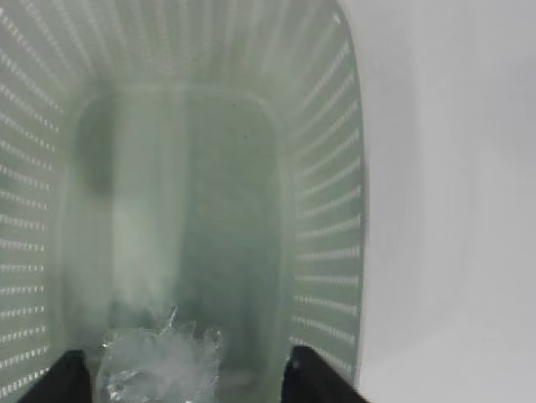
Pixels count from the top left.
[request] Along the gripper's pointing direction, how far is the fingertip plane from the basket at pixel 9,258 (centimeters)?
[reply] 13.6
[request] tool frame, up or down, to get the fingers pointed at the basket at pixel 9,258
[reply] down
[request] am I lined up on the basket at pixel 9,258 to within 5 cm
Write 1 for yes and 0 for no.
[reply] 0
